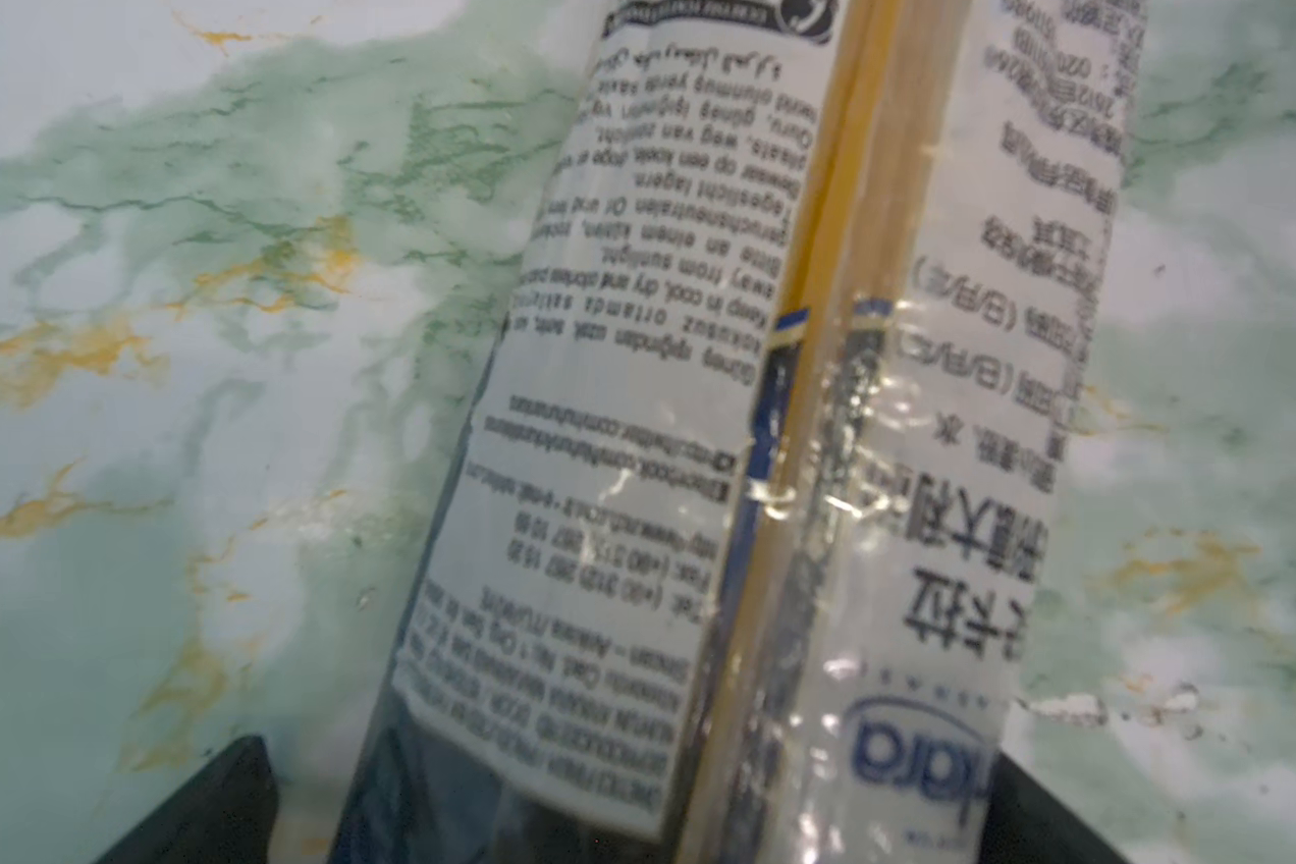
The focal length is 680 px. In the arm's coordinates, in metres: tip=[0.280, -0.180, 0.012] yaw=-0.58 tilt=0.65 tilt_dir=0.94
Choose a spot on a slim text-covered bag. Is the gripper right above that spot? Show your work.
Slim text-covered bag: pixel (749, 447)
Going straight down, the gripper lands at: (599, 773)
Gap right in the picture ~ 0.014 m
Gap up in the picture ~ 0.039 m
Picture right, in the arm's axes = (cos(yaw), sin(yaw)) = (cos(-0.58), sin(-0.58)) = (0.836, -0.548)
Picture up, in the arm's axes = (-sin(yaw), cos(yaw)) = (0.548, 0.836)
Move = gap right * picture right + gap up * picture up = 0.014 * (0.836, -0.548) + 0.039 * (0.548, 0.836) = (0.033, 0.025) m
Target = tip + move = (0.280, -0.180) + (0.033, 0.025) = (0.313, -0.155) m
Distance to move = sqrt(0.033**2 + 0.025**2) = 0.041 m
Lined up (within 0.02 m)? 0.041 >= 0.02, so no
